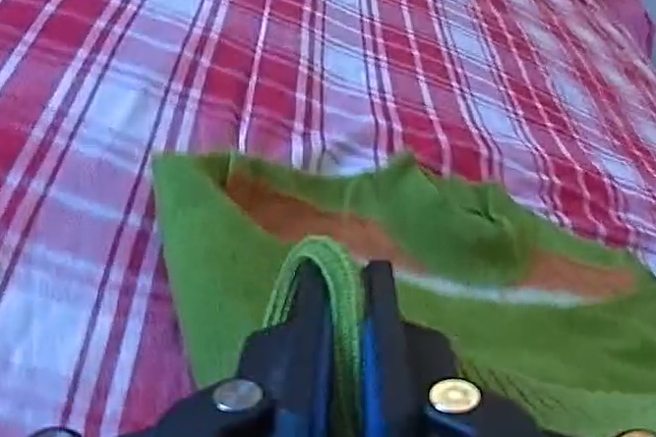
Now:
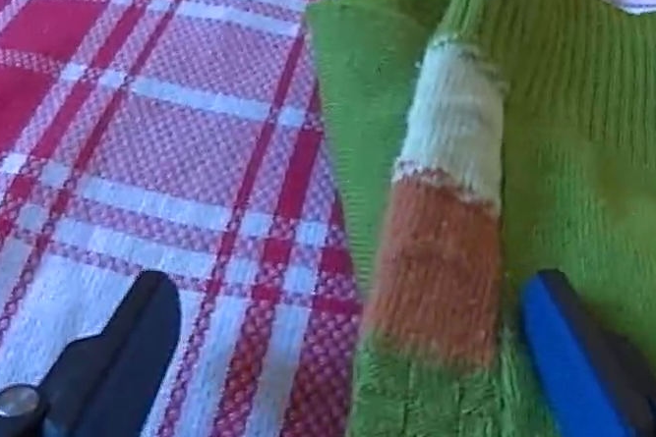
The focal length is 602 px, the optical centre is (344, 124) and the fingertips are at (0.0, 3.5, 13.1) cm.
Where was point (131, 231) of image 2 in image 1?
[54, 273]
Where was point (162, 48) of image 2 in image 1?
[64, 170]
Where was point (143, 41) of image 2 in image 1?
[52, 164]
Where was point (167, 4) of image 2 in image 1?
[65, 141]
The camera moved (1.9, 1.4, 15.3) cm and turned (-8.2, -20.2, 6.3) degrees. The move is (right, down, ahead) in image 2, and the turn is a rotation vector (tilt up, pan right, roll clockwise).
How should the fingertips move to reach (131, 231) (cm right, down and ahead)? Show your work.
In image 1: (54, 273)
Lens distortion: too large to triangulate
Depth ≈ 13.8 cm
Right of the camera ≈ -5.2 cm
Down from the camera ≈ 2.6 cm
From the fingertips = (right, down, depth) - fingertips = (-5.2, 2.6, 13.8) - (0.0, 3.5, 13.1) = (-5.2, -0.9, 0.7) cm
If I closed now, would that point be between the fingertips? no
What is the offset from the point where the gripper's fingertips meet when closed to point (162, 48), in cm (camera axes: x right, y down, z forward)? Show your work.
In image 1: (64, 170)
Lens distortion: too large to triangulate
Depth ≈ 18.2 cm
Right of the camera ≈ -5.7 cm
Down from the camera ≈ -2.4 cm
From the fingertips = (right, down, depth) - fingertips = (-5.7, -2.4, 18.2) - (0.0, 3.5, 13.1) = (-5.7, -5.9, 5.1) cm
If I closed now, would that point be between the fingertips? no
